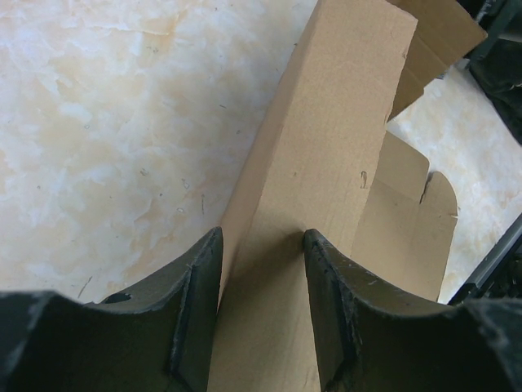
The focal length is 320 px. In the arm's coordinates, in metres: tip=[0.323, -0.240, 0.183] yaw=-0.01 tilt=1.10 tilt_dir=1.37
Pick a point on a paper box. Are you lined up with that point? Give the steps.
Paper box: at (326, 147)
Where the gripper would land, going straight down: (267, 237)
Offset right in the image ≈ 0.028 m
Offset up in the image ≈ 0.044 m
Image right, in the arm's axes = (cos(yaw), sin(yaw)) = (cos(-0.01), sin(-0.01)) = (1.000, -0.010)
Image up, in the arm's axes = (-sin(yaw), cos(yaw)) = (0.010, 1.000)
Move = offset right × image right + offset up × image up = 0.028 × (1.000, -0.010) + 0.044 × (0.010, 1.000) = (0.028, 0.044) m
Goal = tip + move = (0.323, -0.240) + (0.028, 0.044) = (0.351, -0.196) m
Length of the move = √(0.028² + 0.044²) = 0.052 m
Lined up (within 0.02 m)? 0.052 ≥ 0.02, so no
